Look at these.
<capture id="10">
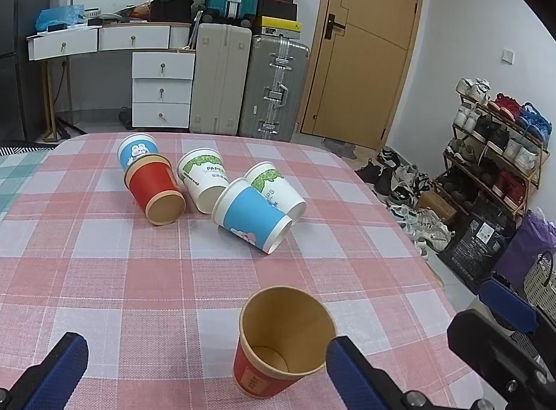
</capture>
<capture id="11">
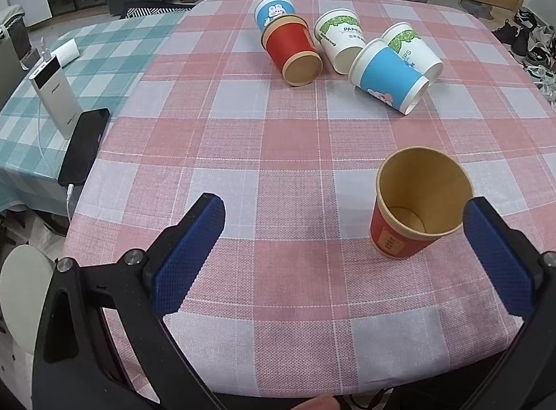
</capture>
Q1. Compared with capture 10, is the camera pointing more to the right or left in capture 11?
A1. left

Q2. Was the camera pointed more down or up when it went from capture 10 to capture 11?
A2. down

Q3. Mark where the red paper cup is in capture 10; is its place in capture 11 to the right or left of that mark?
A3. right

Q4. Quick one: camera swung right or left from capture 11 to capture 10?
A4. right

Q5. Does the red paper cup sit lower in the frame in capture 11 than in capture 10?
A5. no

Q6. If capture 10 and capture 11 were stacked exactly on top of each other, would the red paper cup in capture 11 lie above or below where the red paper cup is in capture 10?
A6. above

